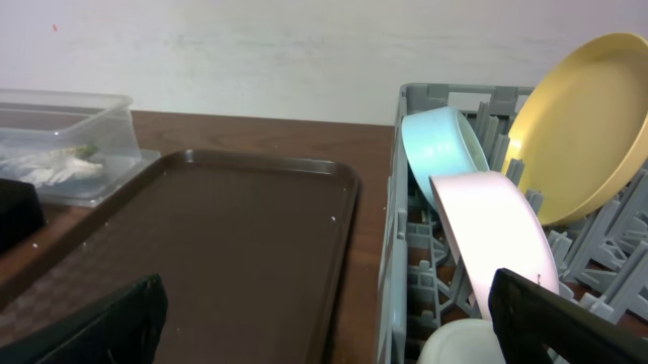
1. Given point (244, 261) and point (601, 217), return the one farther from the camera.
1) point (244, 261)
2) point (601, 217)
1) point (244, 261)
2. What distance separates point (118, 203) from the camera?
1) 72.9cm
2) 129.0cm
3) 41.2cm
4) 23.3cm
3) 41.2cm
3. Find the depth of point (319, 234).
1) 7.8cm
2) 16.8cm
3) 36.2cm
3) 36.2cm
4. What depth would a depth sensor at the camera report for point (226, 254)?
1) 11.0cm
2) 19.3cm
3) 33.9cm
3) 33.9cm
5. Find the depth of point (87, 254).
1) 52.2cm
2) 33.9cm
3) 14.4cm
4) 22.1cm
2) 33.9cm
6. how far is it point (34, 292) to point (87, 254)
1) 8.1cm
2) 5.2cm
3) 3.3cm
2) 5.2cm
